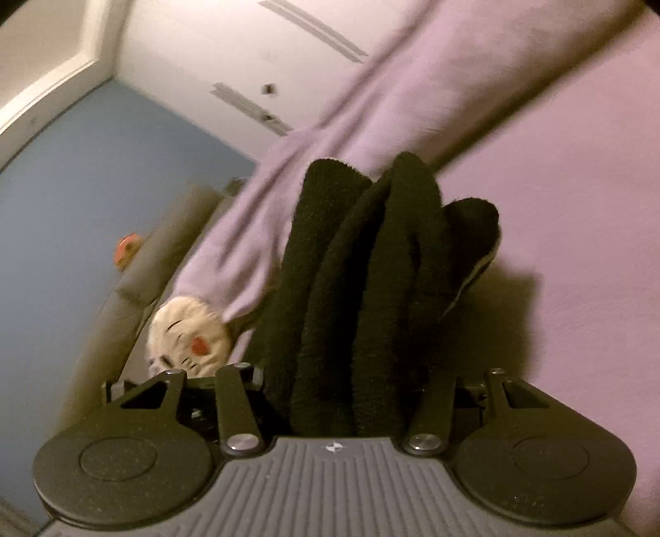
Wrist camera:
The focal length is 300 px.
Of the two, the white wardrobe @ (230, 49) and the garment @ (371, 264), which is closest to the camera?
The garment sits closer.
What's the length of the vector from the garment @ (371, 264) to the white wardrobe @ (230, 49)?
My estimate is 2.25 m.
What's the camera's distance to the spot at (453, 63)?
The spot at (453, 63) sits about 0.25 m away.
